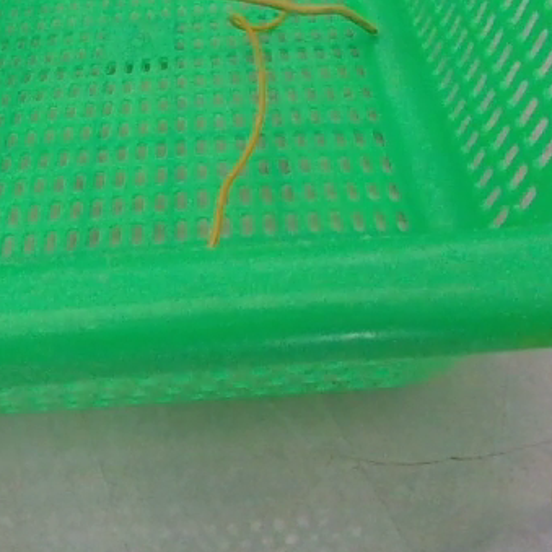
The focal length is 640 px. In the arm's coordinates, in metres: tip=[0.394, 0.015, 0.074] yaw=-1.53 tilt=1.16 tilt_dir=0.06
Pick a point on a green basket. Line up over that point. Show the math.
Green basket: at (201, 297)
Going straight down, the gripper lands at: (235, 474)
Gap right in the picture ≈ -0.002 m
Gap up in the picture ≈ 0.007 m
Picture right, in the arm's axes = (cos(yaw), sin(yaw)) = (cos(-1.53), sin(-1.53)) = (0.041, -0.999)
Picture up, in the arm's axes = (-sin(yaw), cos(yaw)) = (0.999, 0.041)
Move = gap right * picture right + gap up * picture up = -0.002 * (0.041, -0.999) + 0.007 * (0.999, 0.041) = (0.007, 0.002) m
Target = tip + move = (0.394, 0.015) + (0.007, 0.002) = (0.401, 0.017) m
Length of the move = sqrt(0.007^2 + 0.002^2) = 0.007 m
Lined up before moving (within 0.02 m)? 0.007 < 0.02, so yes
